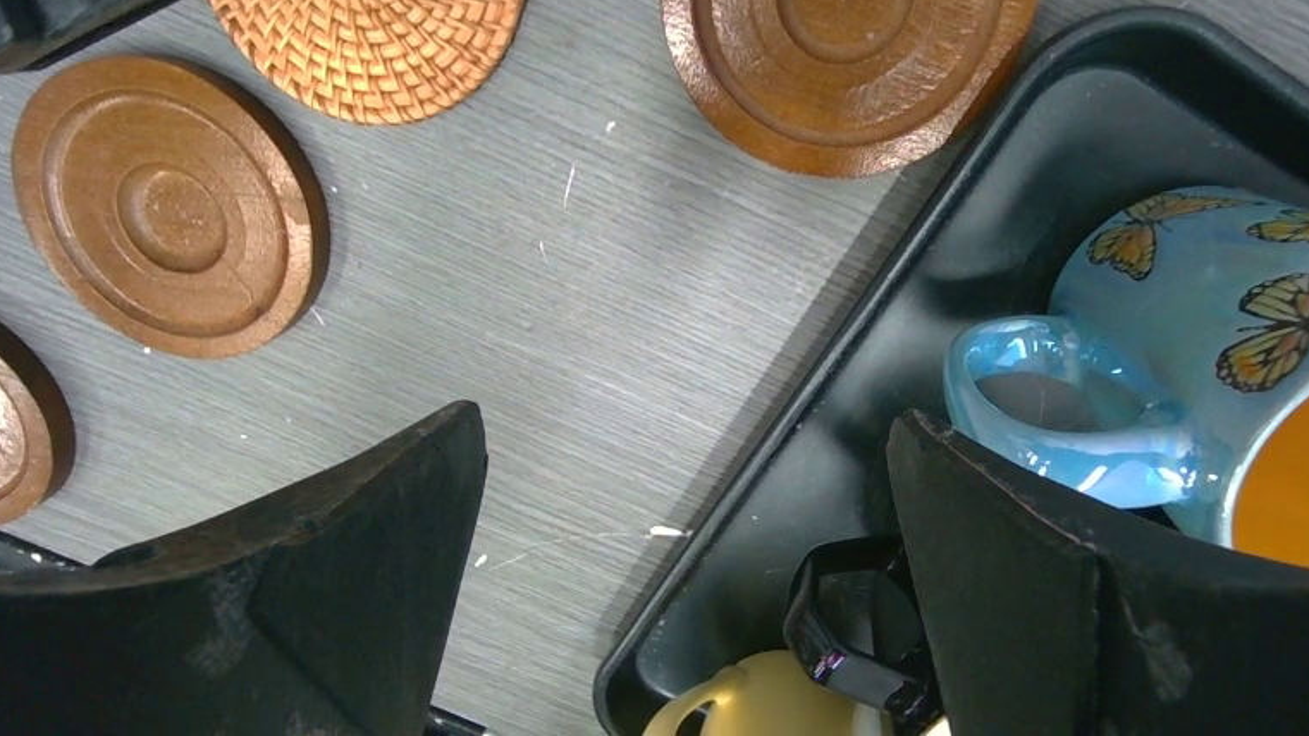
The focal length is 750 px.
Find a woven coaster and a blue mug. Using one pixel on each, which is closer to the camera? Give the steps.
Woven coaster: at (377, 31), depth: about 23.8 cm
Blue mug: at (1227, 305), depth: about 17.1 cm
Depths: 17.1 < 23.8
Closer: blue mug
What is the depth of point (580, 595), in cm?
32.6
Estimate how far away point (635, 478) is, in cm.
30.0
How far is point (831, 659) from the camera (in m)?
0.201
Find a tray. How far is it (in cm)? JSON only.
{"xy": [1146, 109], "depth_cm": 23.1}
